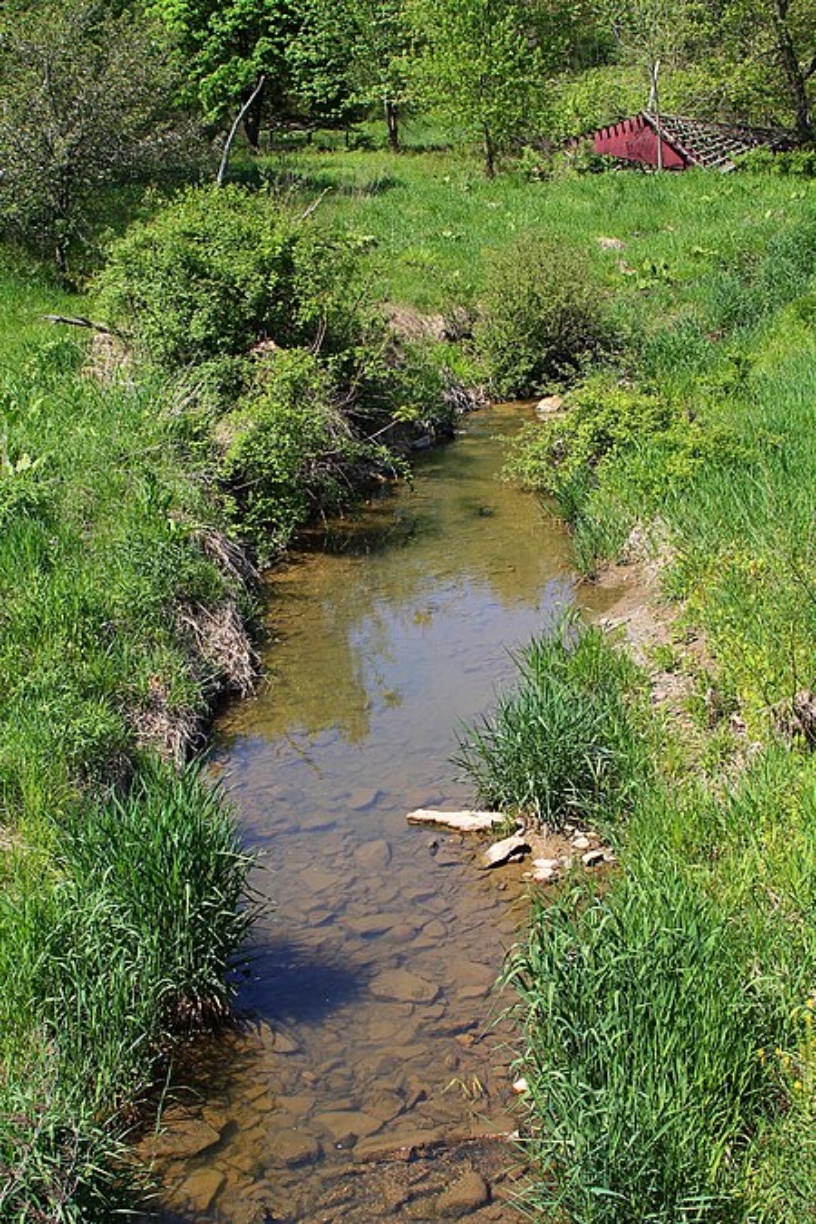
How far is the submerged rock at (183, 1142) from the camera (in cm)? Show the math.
Endpoints: (151, 1157), (210, 1122)
True size ≈ 27.9 cm
Apparent size = sqrt((210 - 151)^2 + (1157 - 1122)^2) = 69 px
Focal length ≈ 1250 px
Distance from the camera = focal length * true size / apparent size = 1250 * 27.9 / 69 = 505.4 cm
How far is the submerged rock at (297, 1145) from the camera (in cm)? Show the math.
Endpoints: (272, 1149), (322, 1149)
True size ≈ 20.1 cm
Apparent size = 322 - 272 = 50 px
Distance from the camera = focal length * true size / apparent size = 1250 * 20.1 / 50 = 502.5 cm
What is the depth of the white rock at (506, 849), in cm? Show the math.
Endpoints: (482, 861), (527, 840)
True size ≈ 28.5 cm
Apparent size = sqrt((527 - 482)^2 + (861 - 840)^2) = 50 px
Distance from the camera = focal length * true size / apparent size = 1250 * 28.5 / 50 = 712.5 cm
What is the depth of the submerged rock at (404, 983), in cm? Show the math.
Endpoints: (372, 981), (439, 994)
True size ≈ 33.3 cm
Apparent size = sqrt((439 - 372)^2 + (994 - 981)^2) = 68 px
Distance from the camera = focal length * true size / apparent size = 1250 * 33.3 / 68 = 612.1 cm
